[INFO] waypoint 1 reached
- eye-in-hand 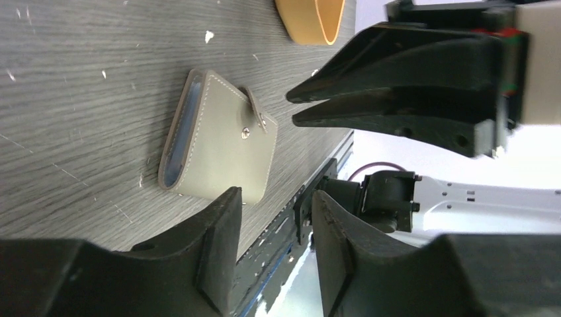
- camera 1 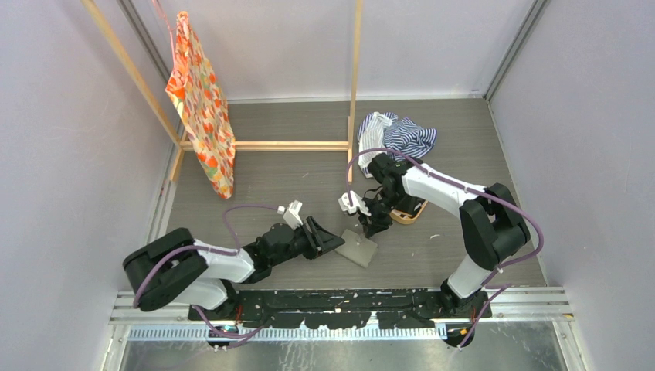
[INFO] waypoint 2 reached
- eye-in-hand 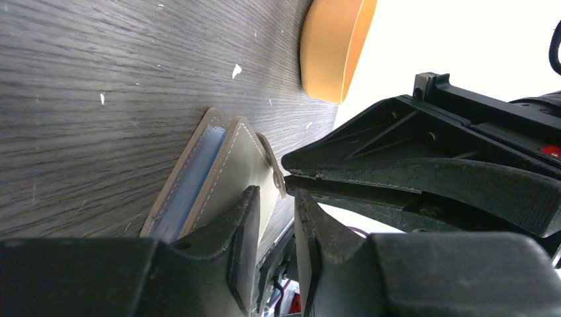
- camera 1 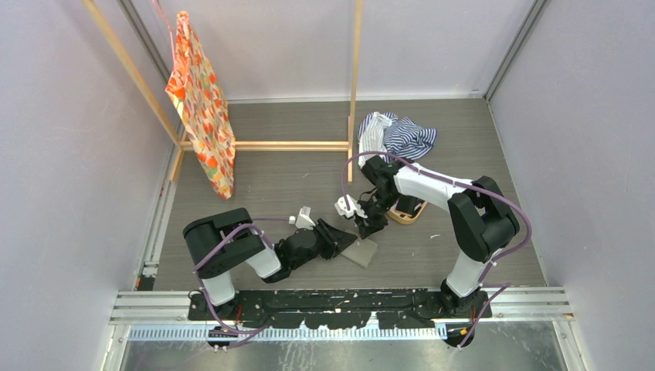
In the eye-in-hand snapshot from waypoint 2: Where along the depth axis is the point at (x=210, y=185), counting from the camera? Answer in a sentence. The range from the camera to the point at (x=210, y=185) is 4.5in.
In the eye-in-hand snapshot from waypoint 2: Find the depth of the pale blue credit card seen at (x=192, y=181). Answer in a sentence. The distance from the camera to the pale blue credit card seen at (x=192, y=181) is 4.8in.
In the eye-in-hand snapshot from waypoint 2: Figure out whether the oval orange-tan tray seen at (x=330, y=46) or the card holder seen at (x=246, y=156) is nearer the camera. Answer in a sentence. Between the oval orange-tan tray seen at (x=330, y=46) and the card holder seen at (x=246, y=156), the nearer to the camera turns out to be the card holder.
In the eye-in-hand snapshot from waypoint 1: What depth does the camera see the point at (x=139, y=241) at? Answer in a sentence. The estimated depth of the point at (x=139, y=241) from the camera is 6.3in.
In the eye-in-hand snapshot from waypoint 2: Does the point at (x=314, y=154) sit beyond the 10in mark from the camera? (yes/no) No.
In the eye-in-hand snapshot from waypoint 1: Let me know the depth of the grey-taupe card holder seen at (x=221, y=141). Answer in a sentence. Seen from the camera, the grey-taupe card holder seen at (x=221, y=141) lies at a depth of 7.2in.
